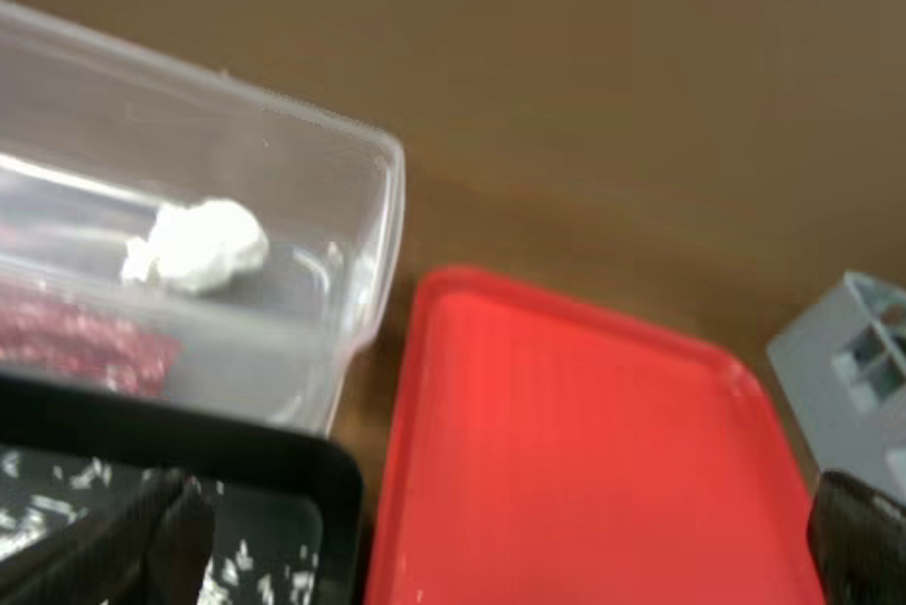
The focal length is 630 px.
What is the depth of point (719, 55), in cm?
56.6
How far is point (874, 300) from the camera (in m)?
0.552
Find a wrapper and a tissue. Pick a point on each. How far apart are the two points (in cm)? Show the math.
Wrapper: at (28, 329), depth: about 27.8 cm
Tissue: at (198, 246), depth: about 35.6 cm
Gap in the image plane: about 5.7 cm
Depth gap = 35.6 - 27.8 = 7.8 cm
Total distance = sqrt(gap in the image plane^2 + depth gap^2) = sqrt(5.7^2 + 7.8^2) = 9.7 cm
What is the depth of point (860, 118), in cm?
60.7
